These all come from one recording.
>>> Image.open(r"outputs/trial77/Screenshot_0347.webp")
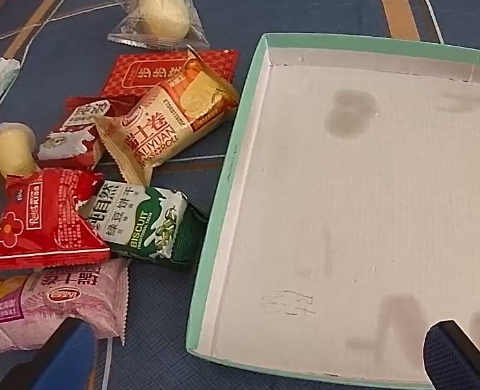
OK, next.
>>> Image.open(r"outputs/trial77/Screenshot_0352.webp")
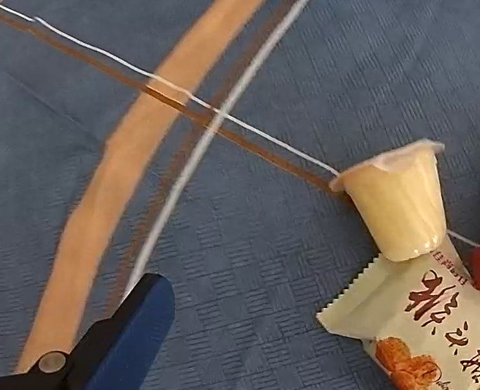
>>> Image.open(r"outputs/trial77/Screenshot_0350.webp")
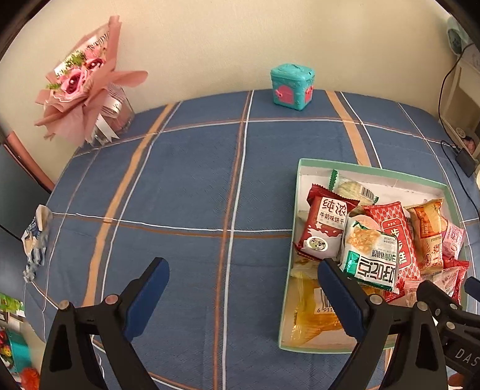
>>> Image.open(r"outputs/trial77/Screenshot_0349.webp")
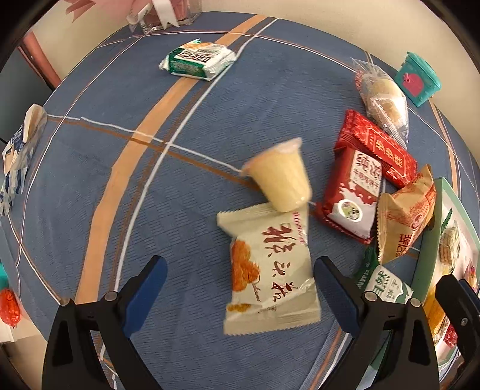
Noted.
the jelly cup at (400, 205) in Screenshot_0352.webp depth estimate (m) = 0.129
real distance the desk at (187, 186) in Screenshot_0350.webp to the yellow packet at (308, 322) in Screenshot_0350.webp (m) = 0.246
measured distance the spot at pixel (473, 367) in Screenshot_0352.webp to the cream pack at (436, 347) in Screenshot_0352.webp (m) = 0.019
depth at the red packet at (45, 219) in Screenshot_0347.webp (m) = 0.201
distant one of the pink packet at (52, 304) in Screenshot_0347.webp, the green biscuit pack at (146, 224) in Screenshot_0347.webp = green biscuit pack
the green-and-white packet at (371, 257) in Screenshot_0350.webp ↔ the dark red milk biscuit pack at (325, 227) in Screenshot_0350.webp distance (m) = 0.057
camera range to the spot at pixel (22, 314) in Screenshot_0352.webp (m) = 0.180
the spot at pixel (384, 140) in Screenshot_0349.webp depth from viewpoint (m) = 0.140
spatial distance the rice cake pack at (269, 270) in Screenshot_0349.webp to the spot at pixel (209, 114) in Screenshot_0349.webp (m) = 0.138
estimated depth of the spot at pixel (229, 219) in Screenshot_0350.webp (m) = 0.246
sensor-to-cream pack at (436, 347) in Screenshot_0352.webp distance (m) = 0.129
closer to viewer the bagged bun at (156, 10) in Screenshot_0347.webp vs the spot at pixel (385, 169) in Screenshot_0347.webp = spot at pixel (385, 169) in Screenshot_0347.webp
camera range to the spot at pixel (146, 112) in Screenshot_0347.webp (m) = 0.246
